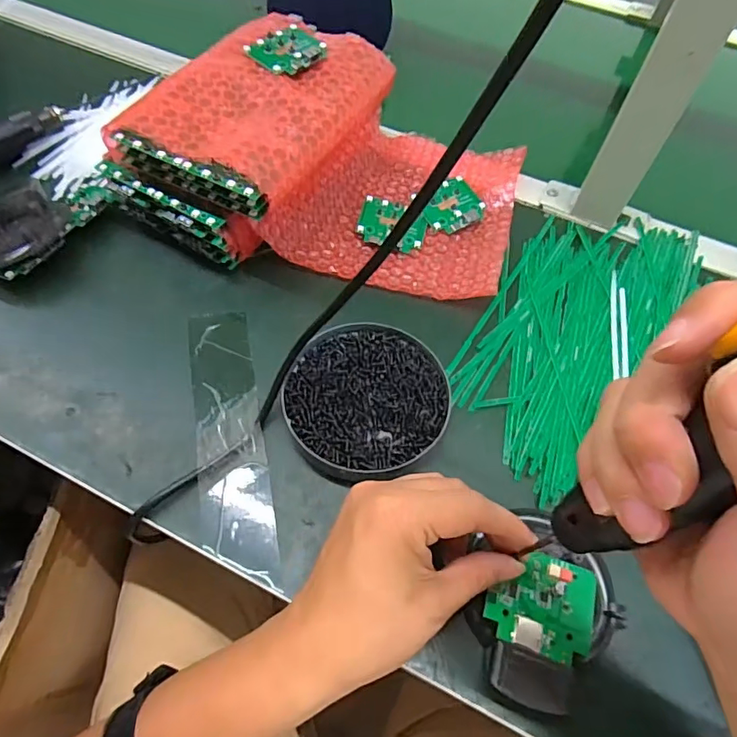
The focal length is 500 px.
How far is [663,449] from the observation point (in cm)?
14.8

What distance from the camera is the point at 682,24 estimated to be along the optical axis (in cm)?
33.5

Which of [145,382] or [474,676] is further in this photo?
[145,382]

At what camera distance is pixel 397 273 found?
41.8 centimetres

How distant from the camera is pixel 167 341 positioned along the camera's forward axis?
1.256 feet

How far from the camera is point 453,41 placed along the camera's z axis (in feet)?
2.27

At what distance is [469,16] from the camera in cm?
71.3

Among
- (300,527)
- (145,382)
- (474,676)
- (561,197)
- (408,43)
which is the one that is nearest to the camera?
(474,676)

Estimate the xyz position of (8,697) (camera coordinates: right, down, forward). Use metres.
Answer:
(-0.275, 0.251, 0.383)

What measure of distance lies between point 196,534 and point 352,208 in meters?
0.30

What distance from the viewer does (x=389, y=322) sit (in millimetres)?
393

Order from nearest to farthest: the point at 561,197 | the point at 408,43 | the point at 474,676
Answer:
the point at 474,676
the point at 561,197
the point at 408,43

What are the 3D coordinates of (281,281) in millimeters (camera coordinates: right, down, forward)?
(-71, -72, 412)

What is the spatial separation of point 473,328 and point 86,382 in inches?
11.49

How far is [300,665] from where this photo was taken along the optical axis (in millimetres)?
232

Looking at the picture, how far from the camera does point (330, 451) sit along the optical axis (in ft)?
1.06

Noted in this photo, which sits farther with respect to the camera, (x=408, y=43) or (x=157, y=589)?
(x=408, y=43)

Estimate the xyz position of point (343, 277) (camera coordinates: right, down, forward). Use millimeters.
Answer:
(-21, -76, 417)

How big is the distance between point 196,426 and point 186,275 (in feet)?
0.46

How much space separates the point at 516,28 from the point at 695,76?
0.44m

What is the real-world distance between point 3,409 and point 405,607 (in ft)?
0.99

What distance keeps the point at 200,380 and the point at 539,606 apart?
265 mm

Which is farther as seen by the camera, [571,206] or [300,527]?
[571,206]
